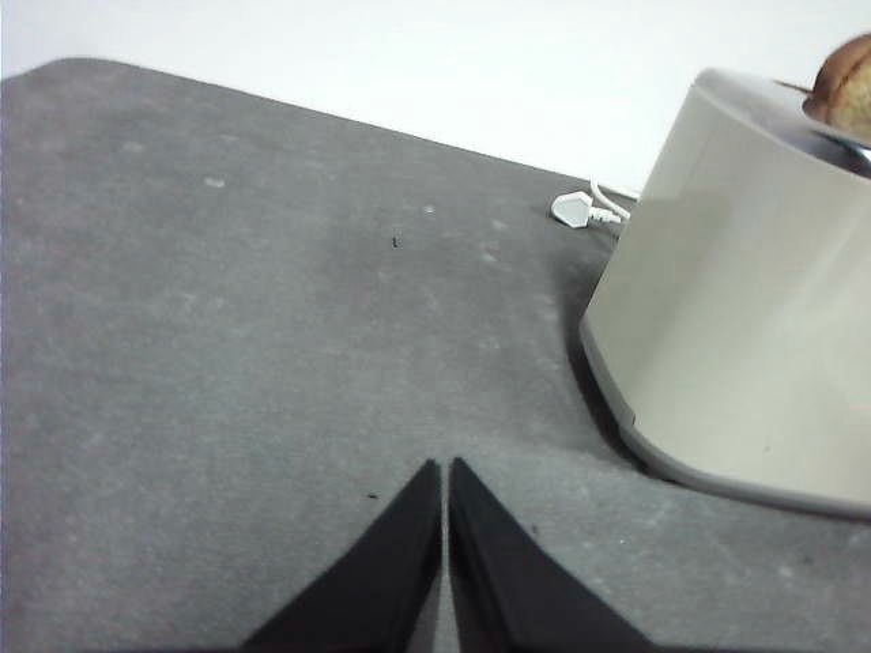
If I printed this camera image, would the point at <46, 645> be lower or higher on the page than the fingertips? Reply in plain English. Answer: In the camera image, the point at <46, 645> appears lower than the fingertips.
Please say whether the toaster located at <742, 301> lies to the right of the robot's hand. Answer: Yes.
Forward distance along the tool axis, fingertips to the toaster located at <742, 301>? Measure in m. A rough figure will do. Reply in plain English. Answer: Along the gripper's pointing direction, the toaster located at <742, 301> lies ahead of the fingertips by 0.15 meters.
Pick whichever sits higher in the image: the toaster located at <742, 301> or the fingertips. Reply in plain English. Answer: The toaster located at <742, 301> is higher in the image.
